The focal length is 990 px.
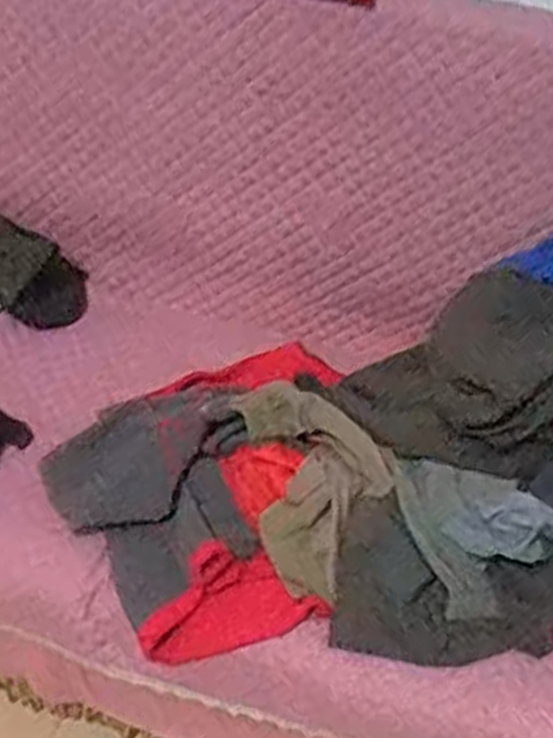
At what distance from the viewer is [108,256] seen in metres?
1.57

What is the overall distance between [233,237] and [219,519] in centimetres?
47.8

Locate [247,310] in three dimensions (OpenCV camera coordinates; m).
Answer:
(-0.046, -0.091, 1.552)

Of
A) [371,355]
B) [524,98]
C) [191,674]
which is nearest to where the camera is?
[191,674]

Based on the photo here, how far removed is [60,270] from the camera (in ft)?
5.06

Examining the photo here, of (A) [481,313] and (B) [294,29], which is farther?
(B) [294,29]

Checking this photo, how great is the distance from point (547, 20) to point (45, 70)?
28.20 inches

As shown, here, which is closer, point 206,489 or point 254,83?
point 206,489

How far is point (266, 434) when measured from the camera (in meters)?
1.28

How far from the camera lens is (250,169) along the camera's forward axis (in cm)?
147.4

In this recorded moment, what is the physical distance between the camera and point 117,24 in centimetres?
144.4

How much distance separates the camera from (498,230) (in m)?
1.41

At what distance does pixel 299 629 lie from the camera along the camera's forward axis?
1.15 metres

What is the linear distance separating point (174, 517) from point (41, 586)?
0.19 metres

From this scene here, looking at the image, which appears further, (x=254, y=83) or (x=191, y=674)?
(x=254, y=83)

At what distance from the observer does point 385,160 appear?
141.3cm

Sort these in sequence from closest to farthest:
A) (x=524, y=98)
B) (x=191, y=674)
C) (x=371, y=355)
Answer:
(x=191, y=674), (x=524, y=98), (x=371, y=355)

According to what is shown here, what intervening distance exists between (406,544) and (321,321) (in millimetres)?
466

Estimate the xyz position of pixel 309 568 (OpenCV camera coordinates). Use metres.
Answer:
(0.040, 0.240, 1.172)

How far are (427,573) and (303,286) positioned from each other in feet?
1.75

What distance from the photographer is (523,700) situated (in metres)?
1.09

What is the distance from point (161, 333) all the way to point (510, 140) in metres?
0.59

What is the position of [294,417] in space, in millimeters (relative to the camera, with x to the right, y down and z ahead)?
(23, 64, 1283)
